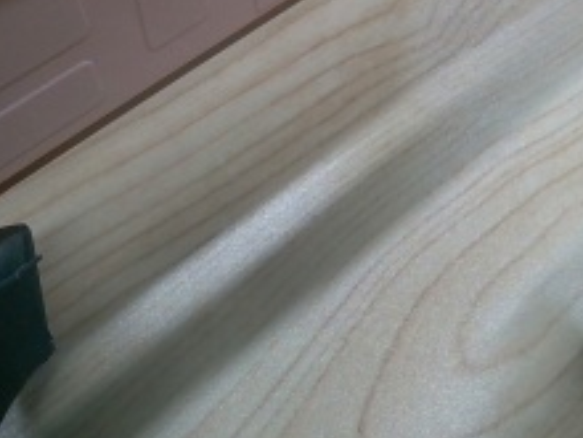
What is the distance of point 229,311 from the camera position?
0.096 m

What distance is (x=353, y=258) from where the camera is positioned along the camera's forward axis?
10.1 cm

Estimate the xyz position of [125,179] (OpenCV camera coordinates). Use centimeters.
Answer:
(-3.1, -0.7, 10.8)

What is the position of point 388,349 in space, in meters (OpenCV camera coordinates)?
(0.016, 0.021, 0.094)

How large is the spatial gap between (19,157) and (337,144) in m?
0.058

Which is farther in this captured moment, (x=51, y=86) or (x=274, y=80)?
(x=274, y=80)

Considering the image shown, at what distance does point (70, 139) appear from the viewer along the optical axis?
11.1 cm

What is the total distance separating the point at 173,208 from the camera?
0.105 m

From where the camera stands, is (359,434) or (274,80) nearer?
(359,434)

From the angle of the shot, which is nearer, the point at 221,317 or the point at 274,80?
the point at 221,317

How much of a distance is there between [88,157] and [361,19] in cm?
6.4

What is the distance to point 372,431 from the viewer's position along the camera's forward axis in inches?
3.47

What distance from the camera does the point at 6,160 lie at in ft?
0.323

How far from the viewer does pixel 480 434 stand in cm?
8.8

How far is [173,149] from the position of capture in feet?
0.362

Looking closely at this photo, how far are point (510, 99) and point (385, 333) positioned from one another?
0.182 ft

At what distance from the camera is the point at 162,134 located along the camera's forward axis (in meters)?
0.112

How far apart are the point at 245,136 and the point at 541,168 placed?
2.23 inches

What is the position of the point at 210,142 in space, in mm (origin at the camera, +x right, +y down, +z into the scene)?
(-16, -15, 111)

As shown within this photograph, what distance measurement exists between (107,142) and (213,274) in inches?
1.37
